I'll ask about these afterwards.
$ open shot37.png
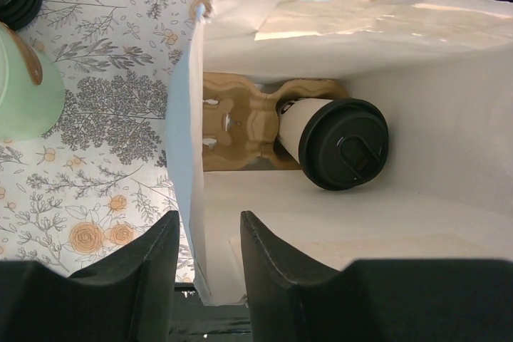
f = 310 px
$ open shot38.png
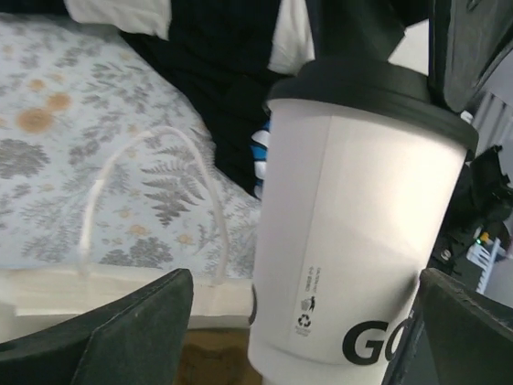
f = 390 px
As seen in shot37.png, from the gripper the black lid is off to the right.
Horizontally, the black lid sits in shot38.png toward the right.
